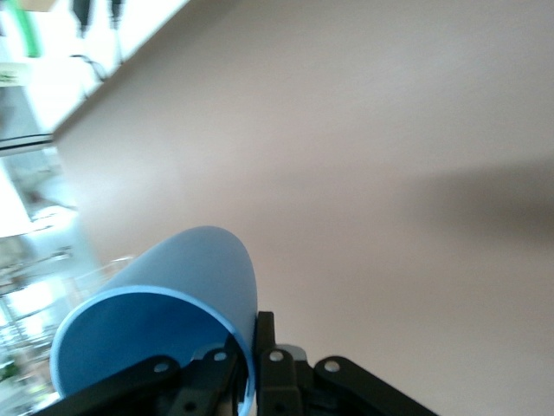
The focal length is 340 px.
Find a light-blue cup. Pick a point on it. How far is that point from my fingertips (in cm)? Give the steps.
Where the fingertips would meet: at (257, 331), depth: about 16.4 cm
Light-blue cup: at (185, 295), depth: about 11.0 cm
Ahead = object depth - fingertip depth = 11.0 - 16.4 = -5.4 cm
Right of the fingertips: about -2.0 cm
Down from the fingertips: about -3.2 cm
Distance = sqrt(ahead^2 + right^2 + down^2) = sqrt((-5.4)^2 + (-2.0)^2 + (-3.2)^2) = 6.6 cm
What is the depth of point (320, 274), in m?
0.519
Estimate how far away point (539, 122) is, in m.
0.286
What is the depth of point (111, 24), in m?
0.676
